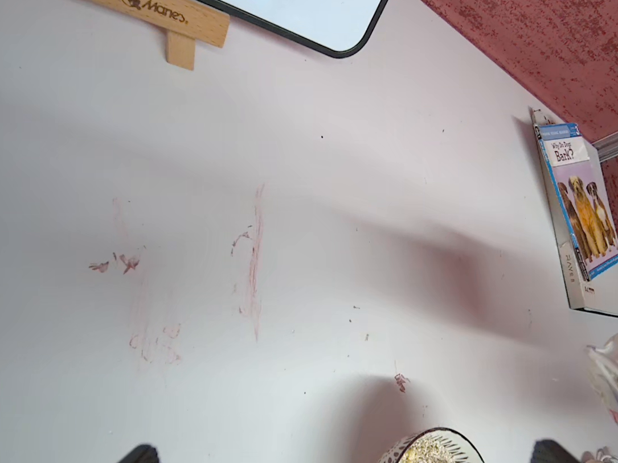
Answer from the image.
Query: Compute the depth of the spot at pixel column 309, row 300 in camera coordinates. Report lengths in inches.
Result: The depth is 11.8 inches.
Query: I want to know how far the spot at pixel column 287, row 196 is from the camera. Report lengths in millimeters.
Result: The camera is 316 millimeters from the spot at pixel column 287, row 196.
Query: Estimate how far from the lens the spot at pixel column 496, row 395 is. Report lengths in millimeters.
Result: 380 millimeters from the camera.
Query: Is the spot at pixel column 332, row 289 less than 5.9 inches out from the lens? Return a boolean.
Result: False
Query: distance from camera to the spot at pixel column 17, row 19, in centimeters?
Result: Estimated at 25.4 centimeters.
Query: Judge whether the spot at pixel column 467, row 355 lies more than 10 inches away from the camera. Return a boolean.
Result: True
